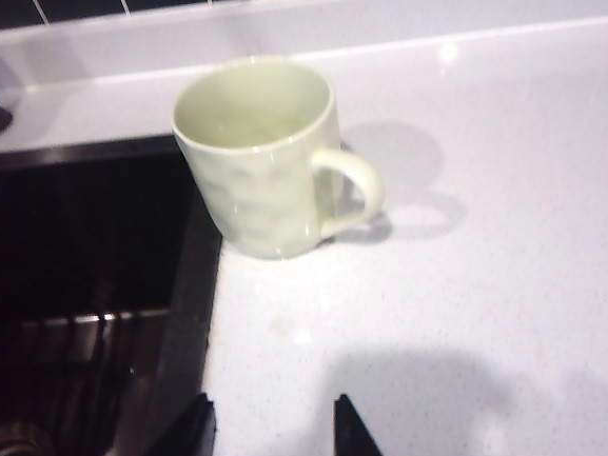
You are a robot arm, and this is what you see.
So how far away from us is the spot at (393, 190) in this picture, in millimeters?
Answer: 324
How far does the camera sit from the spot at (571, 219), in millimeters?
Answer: 286
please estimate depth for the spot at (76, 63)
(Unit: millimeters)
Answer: 468
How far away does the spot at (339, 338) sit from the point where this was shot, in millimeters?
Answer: 254
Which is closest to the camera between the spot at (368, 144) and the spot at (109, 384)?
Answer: spot at (368, 144)
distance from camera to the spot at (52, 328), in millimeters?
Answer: 526
